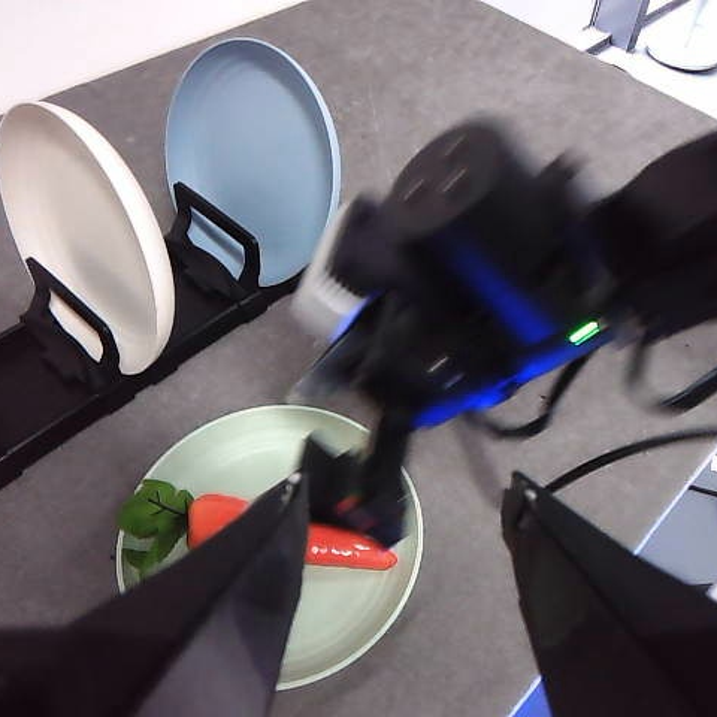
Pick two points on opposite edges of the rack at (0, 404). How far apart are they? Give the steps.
Actual size ≈ 11.9 cm
Edge pixels: (33, 294), (112, 411)
Size in pixels = √((112 - 33)² + (411 - 294)²) = 141 px
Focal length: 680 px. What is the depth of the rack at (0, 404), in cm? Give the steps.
Depth = focal length × actual size / size in pixels = 680 × 11.9 / 141 = 57.4 cm
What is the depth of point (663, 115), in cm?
86.9
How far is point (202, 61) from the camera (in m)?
0.571
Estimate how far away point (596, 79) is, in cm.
91.5
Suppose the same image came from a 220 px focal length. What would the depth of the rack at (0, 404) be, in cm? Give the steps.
Depth = focal length × actual size / size in pixels = 220 × 11.9 / 141 = 18.6 cm
